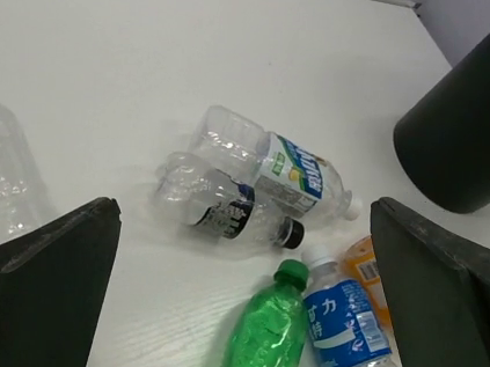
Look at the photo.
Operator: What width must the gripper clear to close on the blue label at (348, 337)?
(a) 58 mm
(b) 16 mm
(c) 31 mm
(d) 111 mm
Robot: (a) 58 mm
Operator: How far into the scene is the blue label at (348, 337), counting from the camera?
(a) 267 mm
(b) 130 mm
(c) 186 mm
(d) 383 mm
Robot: (d) 383 mm
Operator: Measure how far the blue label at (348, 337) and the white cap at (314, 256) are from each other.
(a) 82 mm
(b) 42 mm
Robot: (a) 82 mm
